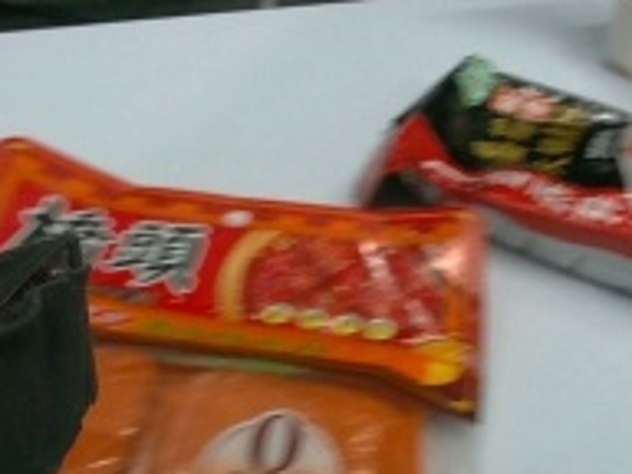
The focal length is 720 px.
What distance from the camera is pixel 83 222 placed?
27.1cm

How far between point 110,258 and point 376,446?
0.120 metres

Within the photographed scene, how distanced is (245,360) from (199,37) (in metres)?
0.290

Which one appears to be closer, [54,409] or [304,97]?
[54,409]

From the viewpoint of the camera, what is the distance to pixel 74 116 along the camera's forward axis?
35.7cm

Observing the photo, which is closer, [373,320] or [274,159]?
[373,320]

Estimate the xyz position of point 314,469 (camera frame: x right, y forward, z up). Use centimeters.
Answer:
(0.0, 18.1, -5.9)

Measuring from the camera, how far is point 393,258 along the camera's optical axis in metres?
0.262

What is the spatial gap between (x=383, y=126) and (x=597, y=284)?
0.484 ft

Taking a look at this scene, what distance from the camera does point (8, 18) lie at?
196.3 cm

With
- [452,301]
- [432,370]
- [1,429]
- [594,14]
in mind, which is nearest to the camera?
[1,429]

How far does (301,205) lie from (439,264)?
6.0cm

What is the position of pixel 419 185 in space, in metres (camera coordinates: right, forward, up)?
(0.043, 0.291, 0.021)

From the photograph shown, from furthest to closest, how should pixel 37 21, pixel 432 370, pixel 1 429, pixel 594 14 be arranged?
1. pixel 37 21
2. pixel 594 14
3. pixel 432 370
4. pixel 1 429

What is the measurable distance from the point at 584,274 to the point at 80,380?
248mm

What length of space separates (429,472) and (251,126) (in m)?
0.216

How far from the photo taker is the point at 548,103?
0.381m

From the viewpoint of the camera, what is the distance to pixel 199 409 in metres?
0.197

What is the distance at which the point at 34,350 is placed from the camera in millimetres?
74

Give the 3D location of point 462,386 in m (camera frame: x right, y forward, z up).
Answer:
(0.047, 0.222, -0.047)

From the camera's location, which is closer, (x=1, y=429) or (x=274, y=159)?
(x=1, y=429)

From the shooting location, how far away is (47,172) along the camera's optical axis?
276 mm

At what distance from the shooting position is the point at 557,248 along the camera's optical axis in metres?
0.284
